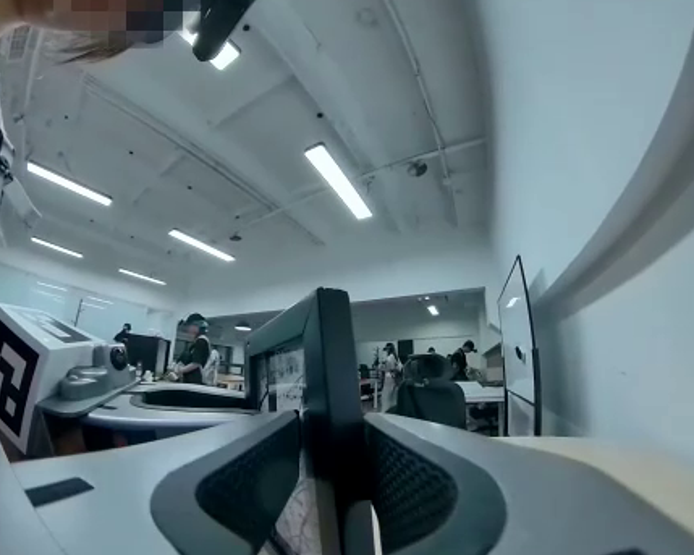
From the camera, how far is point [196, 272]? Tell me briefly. That's 5.92 m.
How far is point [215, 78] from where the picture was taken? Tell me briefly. The camera is 1.70 m from point [215, 78].
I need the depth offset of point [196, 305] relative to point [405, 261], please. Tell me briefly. Roughly 1.96 m farther from the camera.
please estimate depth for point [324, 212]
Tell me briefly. Point [324, 212] sits about 3.82 m away.
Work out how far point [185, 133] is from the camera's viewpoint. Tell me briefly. I'd say 2.20 m.
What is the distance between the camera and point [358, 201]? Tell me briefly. Somewhere near 2.58 m.
